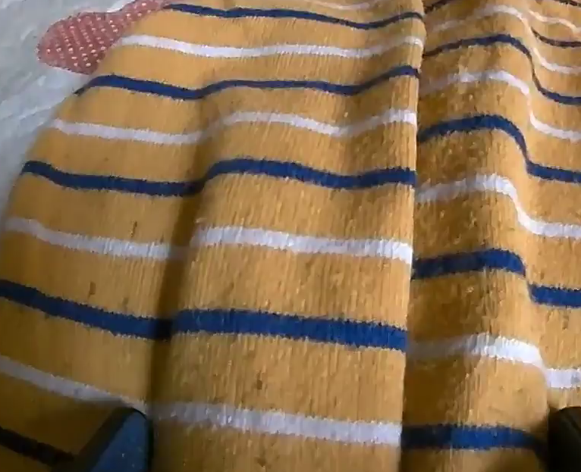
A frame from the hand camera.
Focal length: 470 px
In terms of depth, which comes first from the camera: pixel column 450, row 404 or pixel column 531, row 72?
pixel column 450, row 404
How much distance separates the camera from pixel column 5, row 327, in centimeters? Number only.
11.7
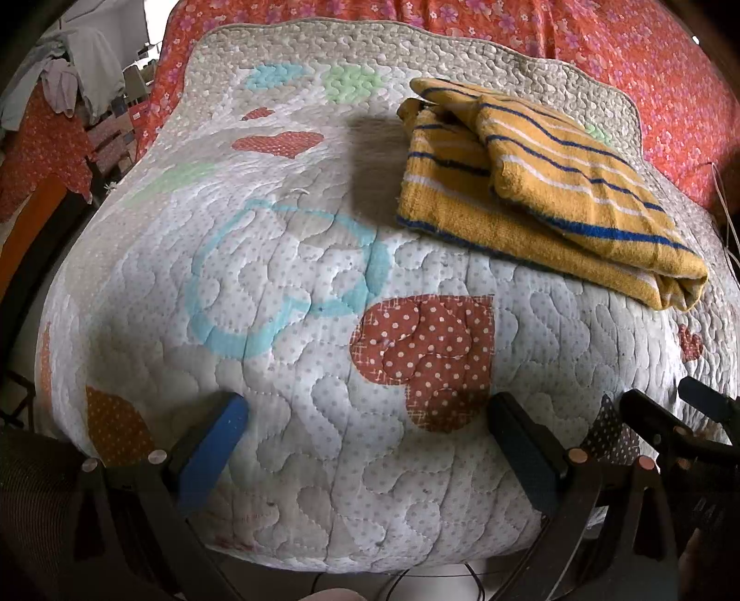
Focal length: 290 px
In terms of depth, which comes first from the camera: pixel column 225, row 113 or pixel column 482, row 165?
pixel column 482, row 165
How much distance separates the camera from pixel column 368, row 245, in centimeters? Number only.
12.7
